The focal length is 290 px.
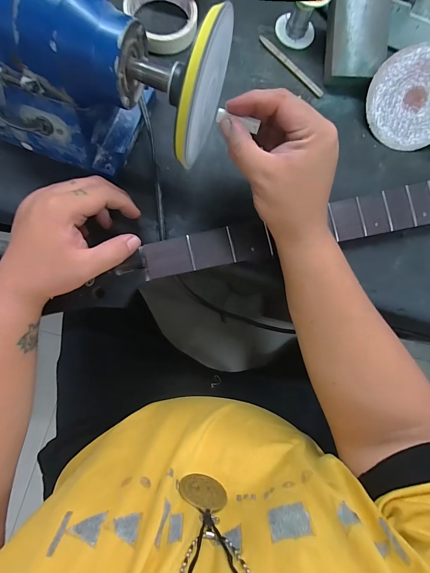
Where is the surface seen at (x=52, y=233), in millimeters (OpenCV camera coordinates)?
(-145, -48, 260)

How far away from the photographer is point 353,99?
0.388 metres

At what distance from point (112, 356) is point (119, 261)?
0.308m

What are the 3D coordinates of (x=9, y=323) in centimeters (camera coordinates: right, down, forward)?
(-18.7, 3.4, 26.7)

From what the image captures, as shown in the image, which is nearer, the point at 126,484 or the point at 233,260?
the point at 126,484

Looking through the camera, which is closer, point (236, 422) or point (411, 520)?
point (411, 520)

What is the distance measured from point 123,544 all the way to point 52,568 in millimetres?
43

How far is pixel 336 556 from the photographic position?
0.191 m

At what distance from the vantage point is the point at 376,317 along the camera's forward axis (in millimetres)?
295

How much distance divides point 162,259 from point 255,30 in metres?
0.349

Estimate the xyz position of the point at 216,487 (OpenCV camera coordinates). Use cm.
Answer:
(0.1, 19.0, 27.6)

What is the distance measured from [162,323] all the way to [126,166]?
29.55 inches

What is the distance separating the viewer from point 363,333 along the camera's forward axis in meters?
0.291

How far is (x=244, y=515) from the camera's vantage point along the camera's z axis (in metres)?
0.241

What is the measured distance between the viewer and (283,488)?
26.1 cm

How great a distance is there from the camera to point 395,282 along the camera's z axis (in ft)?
1.190

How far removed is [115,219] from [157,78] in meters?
0.145

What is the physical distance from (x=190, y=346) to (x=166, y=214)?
79.2 cm

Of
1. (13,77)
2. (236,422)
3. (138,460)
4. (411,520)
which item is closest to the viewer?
(411,520)

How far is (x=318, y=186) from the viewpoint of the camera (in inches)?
9.82

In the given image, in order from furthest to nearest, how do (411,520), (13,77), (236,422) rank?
(236,422) → (13,77) → (411,520)

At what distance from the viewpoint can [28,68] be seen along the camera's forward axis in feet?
0.763

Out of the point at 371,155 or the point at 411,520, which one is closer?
the point at 411,520
